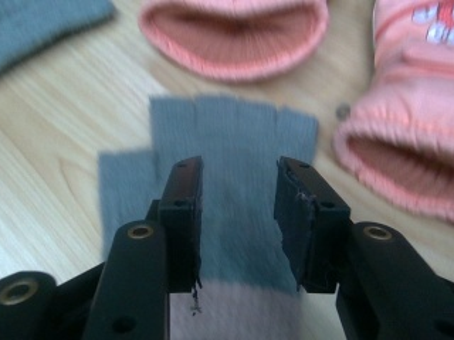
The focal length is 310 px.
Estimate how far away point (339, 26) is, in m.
0.216
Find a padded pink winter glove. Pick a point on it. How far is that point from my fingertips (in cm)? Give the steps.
Where the fingertips would meet: at (233, 187), depth ~ 11.2 cm
Padded pink winter glove: at (237, 40), depth ~ 16.9 cm
Ahead = object depth - fingertip depth = 16.9 - 11.2 = 5.7 cm
Right of the fingertips ~ 0.7 cm
Down from the fingertips ~ -7.7 cm
Distance = sqrt(ahead**2 + right**2 + down**2) = sqrt(5.7**2 + 0.7**2 + (-7.7)**2) = 9.6 cm
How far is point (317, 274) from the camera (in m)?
0.078
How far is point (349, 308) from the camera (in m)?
0.066
